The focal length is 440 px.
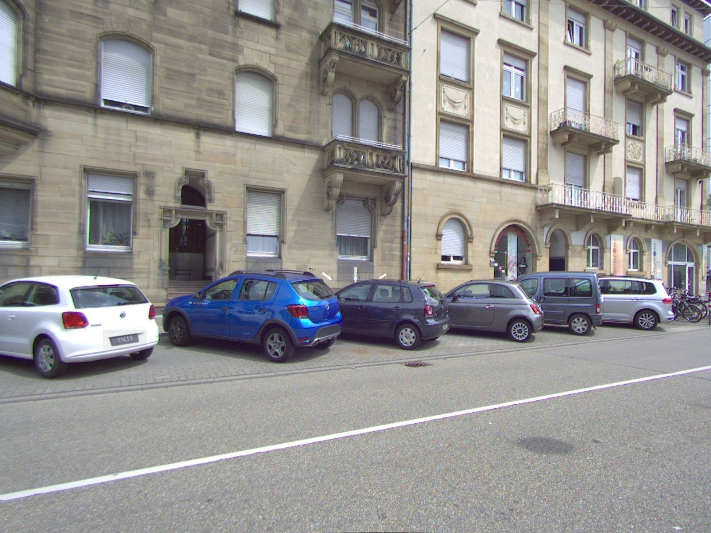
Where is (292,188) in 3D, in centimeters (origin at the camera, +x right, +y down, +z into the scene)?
(-204, -245, 1464)

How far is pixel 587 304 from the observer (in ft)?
39.7

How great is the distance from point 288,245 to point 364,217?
3.16 meters

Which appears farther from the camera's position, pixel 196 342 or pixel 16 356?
pixel 196 342

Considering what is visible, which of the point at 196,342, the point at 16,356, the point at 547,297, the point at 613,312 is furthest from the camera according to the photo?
the point at 613,312

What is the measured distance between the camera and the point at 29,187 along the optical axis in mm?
11735

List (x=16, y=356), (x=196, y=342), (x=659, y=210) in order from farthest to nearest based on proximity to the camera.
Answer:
(x=659, y=210), (x=196, y=342), (x=16, y=356)

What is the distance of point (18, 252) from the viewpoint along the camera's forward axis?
11.5 metres

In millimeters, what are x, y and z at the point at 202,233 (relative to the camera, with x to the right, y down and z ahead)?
(-5419, -1124, 16088)

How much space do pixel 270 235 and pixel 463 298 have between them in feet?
22.9

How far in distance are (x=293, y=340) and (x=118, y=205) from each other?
8.20 metres

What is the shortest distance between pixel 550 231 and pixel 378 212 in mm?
10696

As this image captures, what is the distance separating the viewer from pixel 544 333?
1173 centimetres

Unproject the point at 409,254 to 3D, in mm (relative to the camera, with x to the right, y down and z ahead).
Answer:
(2090, -446, 16734)

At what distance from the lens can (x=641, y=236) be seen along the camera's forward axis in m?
23.7

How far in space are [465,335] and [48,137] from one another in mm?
11760

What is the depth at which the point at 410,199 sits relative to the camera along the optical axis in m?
16.8

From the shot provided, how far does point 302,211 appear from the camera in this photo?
1483 centimetres

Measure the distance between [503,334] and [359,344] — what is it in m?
4.22

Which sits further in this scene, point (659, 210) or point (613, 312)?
point (659, 210)

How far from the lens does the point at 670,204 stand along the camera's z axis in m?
25.4

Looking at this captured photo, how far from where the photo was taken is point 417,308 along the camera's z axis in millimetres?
9546

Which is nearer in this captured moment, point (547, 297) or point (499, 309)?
point (499, 309)
